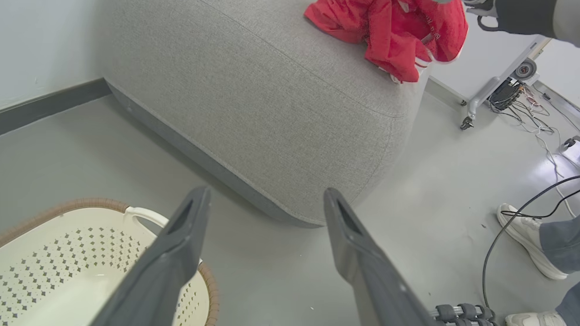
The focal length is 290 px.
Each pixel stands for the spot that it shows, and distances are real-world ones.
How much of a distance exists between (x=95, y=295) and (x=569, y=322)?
94.3 cm

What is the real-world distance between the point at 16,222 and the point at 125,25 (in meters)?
0.35

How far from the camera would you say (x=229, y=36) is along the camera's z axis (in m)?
0.41

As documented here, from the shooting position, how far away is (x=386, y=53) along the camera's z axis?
0.42 metres

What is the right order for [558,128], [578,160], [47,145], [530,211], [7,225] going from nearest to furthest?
[7,225] → [47,145] → [530,211] → [578,160] → [558,128]

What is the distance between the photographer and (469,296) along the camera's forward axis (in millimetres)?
685

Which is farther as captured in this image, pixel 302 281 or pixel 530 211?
pixel 530 211

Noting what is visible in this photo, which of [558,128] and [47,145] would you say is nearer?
[47,145]

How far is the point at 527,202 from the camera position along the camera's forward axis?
1.18 meters

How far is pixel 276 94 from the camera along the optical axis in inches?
15.99

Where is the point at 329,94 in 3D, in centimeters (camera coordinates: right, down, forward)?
(5.3, -9.1, 39.9)

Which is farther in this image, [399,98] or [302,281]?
[302,281]

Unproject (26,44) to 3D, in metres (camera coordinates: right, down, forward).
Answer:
(-0.433, -0.199, 0.433)

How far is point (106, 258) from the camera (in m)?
0.38

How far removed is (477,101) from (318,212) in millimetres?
1425

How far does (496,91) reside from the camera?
1908 mm

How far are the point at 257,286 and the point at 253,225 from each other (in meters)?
0.13

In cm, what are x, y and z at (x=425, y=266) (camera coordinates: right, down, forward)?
(32.4, 25.0, 69.0)

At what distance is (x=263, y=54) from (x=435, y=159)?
92.0 cm

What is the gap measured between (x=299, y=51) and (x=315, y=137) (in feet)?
0.39

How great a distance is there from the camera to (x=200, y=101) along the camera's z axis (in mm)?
451

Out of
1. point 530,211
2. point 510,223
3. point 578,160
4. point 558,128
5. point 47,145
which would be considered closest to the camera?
point 47,145

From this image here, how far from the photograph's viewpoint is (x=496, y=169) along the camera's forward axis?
1.29m
